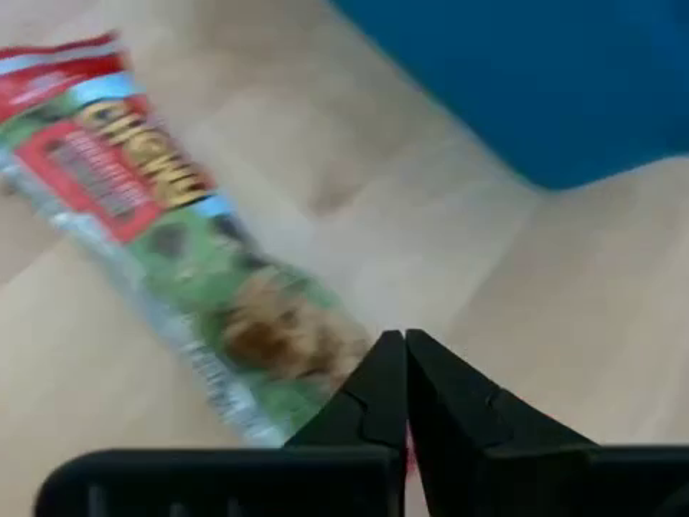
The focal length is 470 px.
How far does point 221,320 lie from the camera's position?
0.11 meters

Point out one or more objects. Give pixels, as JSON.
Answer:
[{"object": "green-and-red wrapped bar", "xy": [154, 231]}]

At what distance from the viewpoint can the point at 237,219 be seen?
0.440 feet

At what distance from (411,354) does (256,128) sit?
88 millimetres

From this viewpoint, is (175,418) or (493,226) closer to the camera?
(175,418)

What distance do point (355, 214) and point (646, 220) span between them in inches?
4.35

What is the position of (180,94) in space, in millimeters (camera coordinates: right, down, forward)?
(-49, -49, 140)

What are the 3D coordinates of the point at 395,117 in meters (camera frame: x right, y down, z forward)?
(0.017, -0.047, 0.154)

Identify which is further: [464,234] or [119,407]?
[464,234]

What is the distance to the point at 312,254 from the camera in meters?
0.14

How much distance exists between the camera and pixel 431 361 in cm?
8.7

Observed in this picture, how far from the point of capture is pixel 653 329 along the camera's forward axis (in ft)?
0.51

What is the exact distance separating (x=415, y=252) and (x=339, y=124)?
47 mm

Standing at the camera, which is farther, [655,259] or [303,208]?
[655,259]

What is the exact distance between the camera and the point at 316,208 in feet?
0.46

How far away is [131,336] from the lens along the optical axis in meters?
0.12

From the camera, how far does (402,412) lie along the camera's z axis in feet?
0.22

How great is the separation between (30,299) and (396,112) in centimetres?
11.8
